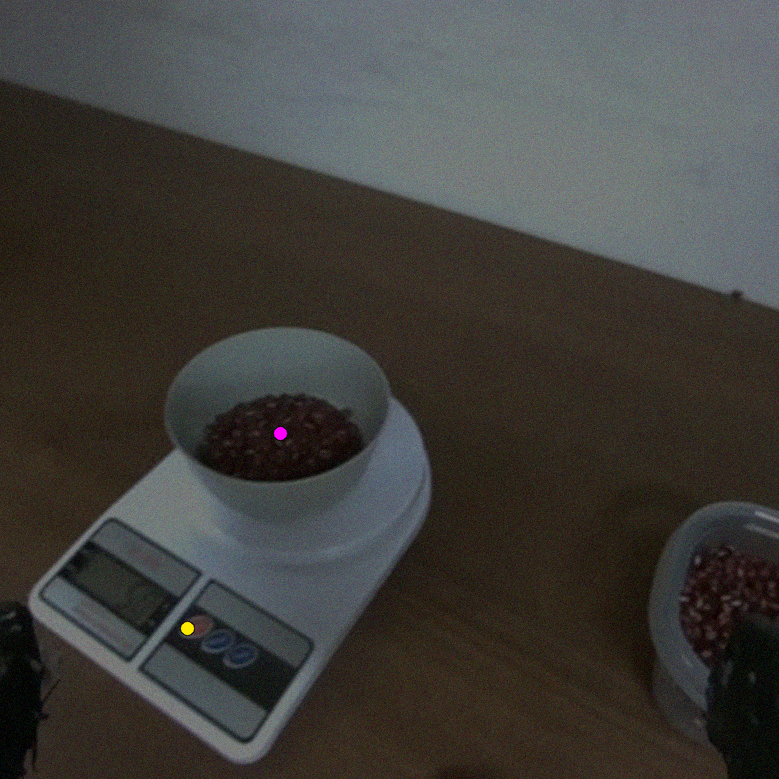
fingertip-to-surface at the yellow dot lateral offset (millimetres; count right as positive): -102
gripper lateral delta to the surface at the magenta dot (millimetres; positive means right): -63
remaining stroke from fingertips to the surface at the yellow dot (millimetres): 199
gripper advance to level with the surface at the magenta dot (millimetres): 287
